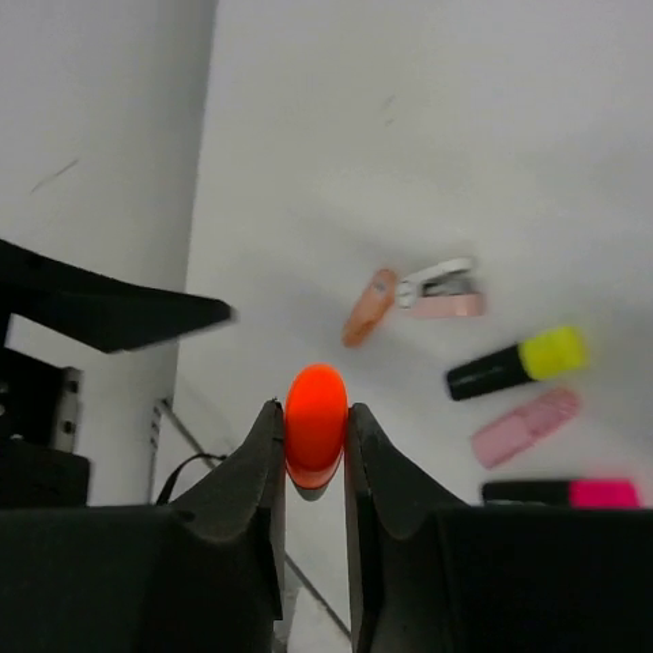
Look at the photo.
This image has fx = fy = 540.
If a spotlight crossed the photo starting at the left edge, would it light the pink stub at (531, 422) after or before lighting the centre?
after
The yellow cap at (555, 353) gets reached by a sideways scan starting at the image centre if the scan goes which way, left or right?
right
